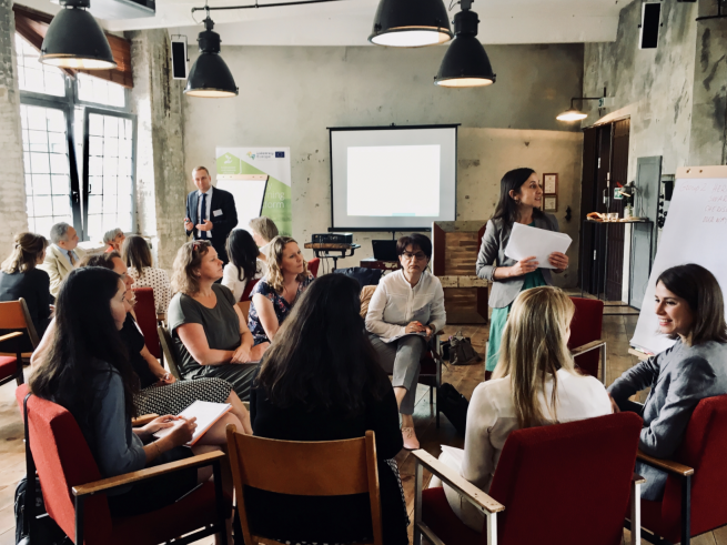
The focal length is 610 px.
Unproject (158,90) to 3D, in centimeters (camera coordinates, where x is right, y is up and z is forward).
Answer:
(-288, 255, 861)

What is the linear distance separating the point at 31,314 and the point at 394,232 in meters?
5.96

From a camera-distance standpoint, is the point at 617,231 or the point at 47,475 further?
the point at 617,231

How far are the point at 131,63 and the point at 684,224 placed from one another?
7.45 m

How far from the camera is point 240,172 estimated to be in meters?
9.29

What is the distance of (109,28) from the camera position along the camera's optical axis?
7775mm

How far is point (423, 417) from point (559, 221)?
233 inches

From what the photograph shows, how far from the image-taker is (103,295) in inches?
71.6

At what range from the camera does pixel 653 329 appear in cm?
336

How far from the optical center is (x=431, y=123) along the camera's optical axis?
30.1 feet

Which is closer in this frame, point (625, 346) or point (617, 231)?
point (625, 346)

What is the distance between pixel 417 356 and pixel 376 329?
0.31m

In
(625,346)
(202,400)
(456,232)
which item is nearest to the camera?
(202,400)

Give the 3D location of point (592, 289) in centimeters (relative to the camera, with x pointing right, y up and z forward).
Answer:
(333, -24, 892)

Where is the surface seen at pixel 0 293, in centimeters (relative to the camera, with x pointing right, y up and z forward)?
(-245, -14, 411)

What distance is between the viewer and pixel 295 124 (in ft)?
30.7

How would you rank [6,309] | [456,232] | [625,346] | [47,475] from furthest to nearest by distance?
[456,232]
[625,346]
[6,309]
[47,475]

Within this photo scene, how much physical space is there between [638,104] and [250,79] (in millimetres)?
5436

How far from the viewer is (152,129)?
27.9 ft

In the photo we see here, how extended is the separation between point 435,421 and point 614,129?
5893 mm

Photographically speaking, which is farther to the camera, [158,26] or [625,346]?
[158,26]

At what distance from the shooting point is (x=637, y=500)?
1.74 meters

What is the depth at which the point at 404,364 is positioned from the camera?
3497mm
